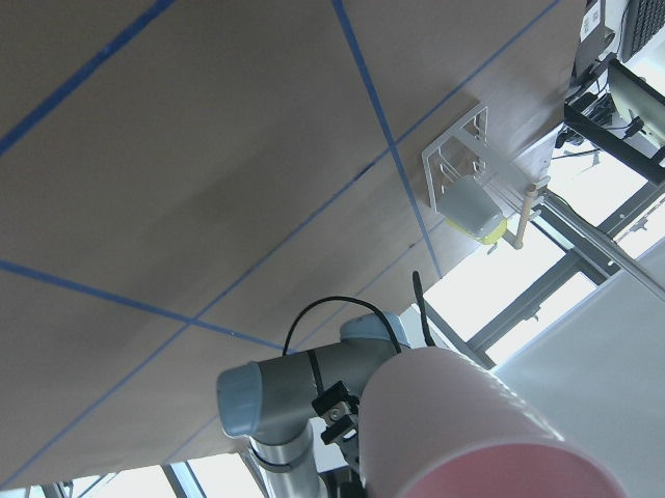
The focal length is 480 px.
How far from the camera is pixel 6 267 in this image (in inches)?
17.39

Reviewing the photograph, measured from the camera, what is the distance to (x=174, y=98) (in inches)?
16.73

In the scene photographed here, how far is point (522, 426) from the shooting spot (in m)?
0.14

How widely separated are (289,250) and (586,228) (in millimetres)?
958

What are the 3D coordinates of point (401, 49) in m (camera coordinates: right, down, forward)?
(0.081, -0.239, 0.570)

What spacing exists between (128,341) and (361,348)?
31.7 cm

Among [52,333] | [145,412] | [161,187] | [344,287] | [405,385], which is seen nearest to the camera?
[405,385]

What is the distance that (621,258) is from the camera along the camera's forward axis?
128.0cm

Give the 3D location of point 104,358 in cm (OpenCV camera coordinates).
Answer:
(-30.5, 14.3, 64.5)

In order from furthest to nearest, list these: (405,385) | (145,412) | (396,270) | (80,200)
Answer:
(396,270) → (145,412) → (80,200) → (405,385)

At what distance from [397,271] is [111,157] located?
795 mm

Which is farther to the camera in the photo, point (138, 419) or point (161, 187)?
point (138, 419)

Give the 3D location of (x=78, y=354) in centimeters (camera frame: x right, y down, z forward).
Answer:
(-31.8, 12.8, 60.3)

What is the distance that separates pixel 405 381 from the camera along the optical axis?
0.573 feet

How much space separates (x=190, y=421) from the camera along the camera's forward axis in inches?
39.15

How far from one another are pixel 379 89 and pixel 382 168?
0.538 ft

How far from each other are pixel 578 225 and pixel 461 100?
31.04 inches

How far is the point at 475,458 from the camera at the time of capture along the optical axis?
0.17 m

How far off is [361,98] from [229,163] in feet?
0.60

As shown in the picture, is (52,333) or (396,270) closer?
(52,333)

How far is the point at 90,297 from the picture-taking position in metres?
0.54

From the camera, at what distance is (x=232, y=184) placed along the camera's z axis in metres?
0.55

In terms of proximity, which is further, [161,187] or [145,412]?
[145,412]
